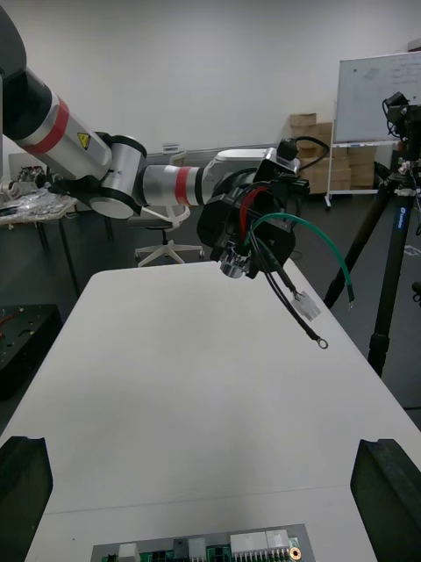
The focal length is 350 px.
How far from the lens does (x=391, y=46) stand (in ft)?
14.136

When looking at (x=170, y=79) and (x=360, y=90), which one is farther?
(x=170, y=79)

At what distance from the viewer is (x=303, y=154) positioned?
4.591m

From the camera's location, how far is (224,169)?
525mm

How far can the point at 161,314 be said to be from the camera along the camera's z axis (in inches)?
37.99

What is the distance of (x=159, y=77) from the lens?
14.447 ft

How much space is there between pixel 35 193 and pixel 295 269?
265.3cm

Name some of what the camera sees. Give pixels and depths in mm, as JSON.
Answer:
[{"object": "harness", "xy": [255, 246], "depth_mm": 409}]

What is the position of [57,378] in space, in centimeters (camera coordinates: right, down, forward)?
(-32.5, 21.3, 75.2)

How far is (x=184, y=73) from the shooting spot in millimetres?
4391

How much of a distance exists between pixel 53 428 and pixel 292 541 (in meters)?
0.486

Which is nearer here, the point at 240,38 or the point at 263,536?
the point at 263,536

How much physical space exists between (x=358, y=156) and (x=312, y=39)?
1.569 metres

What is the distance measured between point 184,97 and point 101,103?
1.101 metres

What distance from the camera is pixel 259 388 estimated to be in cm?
68.3

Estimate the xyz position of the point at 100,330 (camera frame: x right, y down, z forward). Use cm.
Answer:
(-28.0, 13.0, 91.8)

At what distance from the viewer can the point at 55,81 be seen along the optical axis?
14.411ft
